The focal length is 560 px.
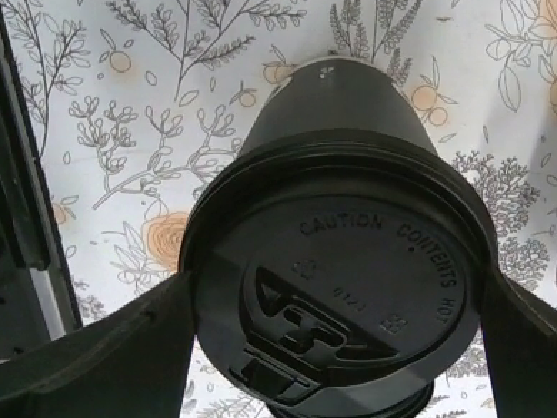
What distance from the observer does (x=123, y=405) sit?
9.9cm

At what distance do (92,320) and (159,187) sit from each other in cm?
10.7

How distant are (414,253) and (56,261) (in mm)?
237

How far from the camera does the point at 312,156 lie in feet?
0.424

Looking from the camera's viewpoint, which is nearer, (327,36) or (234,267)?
(234,267)

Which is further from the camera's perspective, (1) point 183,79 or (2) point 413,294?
(1) point 183,79

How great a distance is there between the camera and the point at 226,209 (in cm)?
13.6

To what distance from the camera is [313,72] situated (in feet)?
0.707

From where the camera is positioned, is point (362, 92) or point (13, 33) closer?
point (362, 92)

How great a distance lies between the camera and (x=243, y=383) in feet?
0.520

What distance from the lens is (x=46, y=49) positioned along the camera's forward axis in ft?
0.808

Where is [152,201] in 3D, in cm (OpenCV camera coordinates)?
(-6.1, -0.3, 28.4)

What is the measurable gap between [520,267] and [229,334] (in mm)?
189

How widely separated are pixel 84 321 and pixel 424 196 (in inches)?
10.38

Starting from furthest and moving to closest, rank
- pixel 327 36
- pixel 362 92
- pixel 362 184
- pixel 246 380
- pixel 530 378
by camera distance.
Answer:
pixel 327 36
pixel 362 92
pixel 246 380
pixel 362 184
pixel 530 378

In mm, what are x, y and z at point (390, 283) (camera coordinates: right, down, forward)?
(28, 18, 137)

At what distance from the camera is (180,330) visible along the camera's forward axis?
13.0 centimetres

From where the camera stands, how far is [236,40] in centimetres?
23.3

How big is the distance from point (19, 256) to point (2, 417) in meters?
0.268

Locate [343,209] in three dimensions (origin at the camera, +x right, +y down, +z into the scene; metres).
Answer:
(0.015, 0.000, 0.127)

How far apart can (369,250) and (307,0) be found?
0.417 feet

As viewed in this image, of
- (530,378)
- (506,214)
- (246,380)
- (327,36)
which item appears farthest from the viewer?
(506,214)

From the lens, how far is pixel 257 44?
233 millimetres
